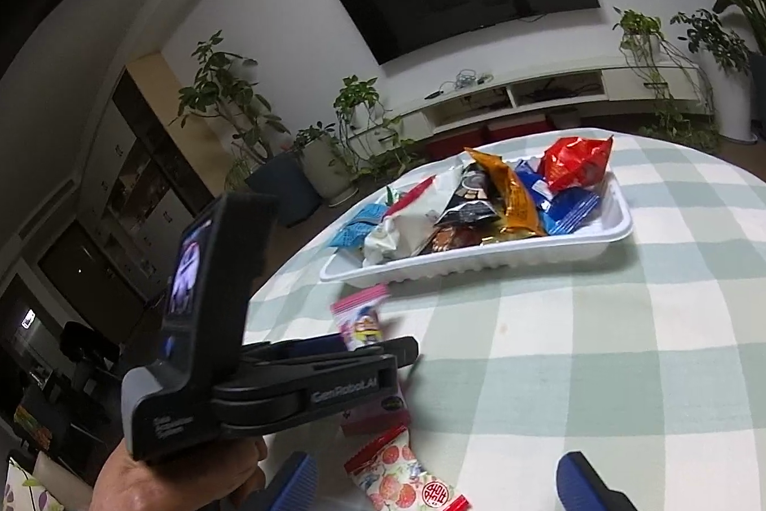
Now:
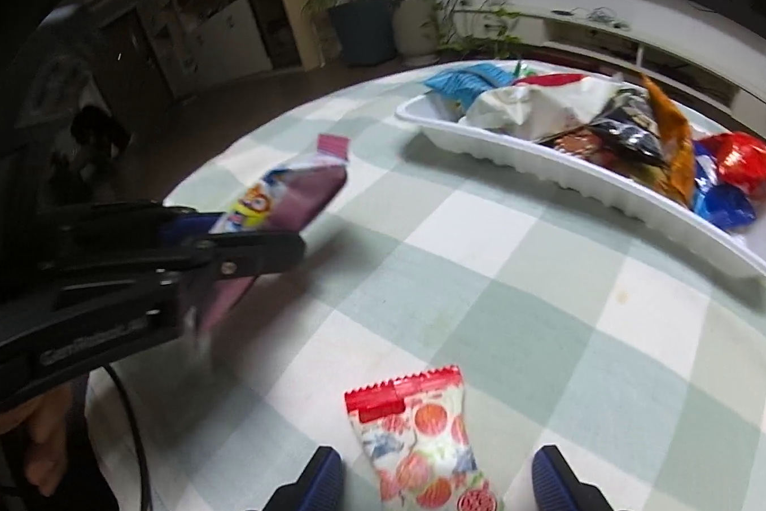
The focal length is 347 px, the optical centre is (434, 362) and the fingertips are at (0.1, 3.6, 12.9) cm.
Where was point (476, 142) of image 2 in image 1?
[378, 274]
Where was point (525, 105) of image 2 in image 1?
[393, 233]
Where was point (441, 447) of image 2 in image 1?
[399, 466]
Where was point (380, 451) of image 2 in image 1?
[368, 484]
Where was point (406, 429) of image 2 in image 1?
[379, 466]
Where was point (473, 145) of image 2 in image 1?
[378, 278]
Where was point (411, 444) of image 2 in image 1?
[383, 472]
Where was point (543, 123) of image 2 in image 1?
[415, 235]
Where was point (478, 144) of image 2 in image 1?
[380, 276]
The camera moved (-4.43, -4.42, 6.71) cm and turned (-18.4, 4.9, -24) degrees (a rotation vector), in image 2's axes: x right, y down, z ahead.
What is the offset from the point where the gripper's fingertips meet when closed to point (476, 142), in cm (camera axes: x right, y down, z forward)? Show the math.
In image 1: (378, 274)
Lens distortion: too large to triangulate
Estimated depth ≈ 18.0 cm
Right of the camera ≈ 2.6 cm
Down from the camera ≈ -13.5 cm
Offset = (right, down, depth) - fingertips = (2.6, -13.5, 18.0) - (0.1, 3.6, 12.9) = (2.5, -17.1, 5.1) cm
If I closed now, would that point be between the fingertips? no
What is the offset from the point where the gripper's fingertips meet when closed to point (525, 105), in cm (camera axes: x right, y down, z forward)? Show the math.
In image 1: (393, 233)
Lens distortion: too large to triangulate
Estimated depth ≈ 16.0 cm
Right of the camera ≈ 5.4 cm
Down from the camera ≈ -15.4 cm
Offset = (right, down, depth) - fingertips = (5.4, -15.4, 16.0) - (0.1, 3.6, 12.9) = (5.3, -19.0, 3.1) cm
If I closed now, would that point be between the fingertips? no
